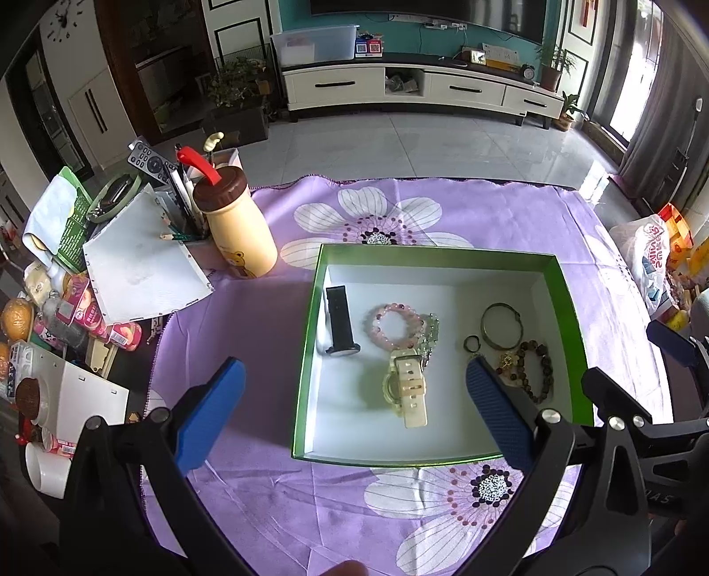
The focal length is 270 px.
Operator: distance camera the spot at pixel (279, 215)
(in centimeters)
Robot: 40.9 cm.
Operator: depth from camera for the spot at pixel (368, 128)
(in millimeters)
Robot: 1433 mm.
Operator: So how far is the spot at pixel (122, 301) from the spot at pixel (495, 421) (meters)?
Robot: 0.344 m.
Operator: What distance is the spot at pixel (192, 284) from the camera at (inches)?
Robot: 11.5 in.
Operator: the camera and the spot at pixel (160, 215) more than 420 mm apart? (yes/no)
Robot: No.
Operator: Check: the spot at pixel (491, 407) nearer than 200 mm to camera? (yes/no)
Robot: Yes.
